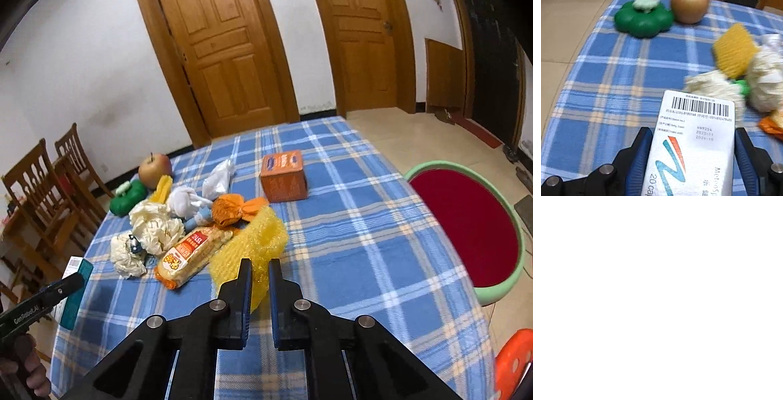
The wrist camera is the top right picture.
In this photo, does point (x=573, y=35) lie less than 0.6 m from the point the shot was taken from? -> no
Depth to the worktop at (x=622, y=76), please. In m, please. -> approx. 0.230 m
how far the apple at (x=691, y=4) from the worktop at (x=622, y=76)
In m, please. -> approx. 0.160 m
Say which is nearer to the lens: point (x=582, y=150) or the apple at (x=691, y=4). -> point (x=582, y=150)
Which object has the greater depth, the green flower-shaped container at (x=644, y=22) or point (x=713, y=166)? -> the green flower-shaped container at (x=644, y=22)
Camera-to-point (x=546, y=20) range (m)? -> approx. 1.259 m
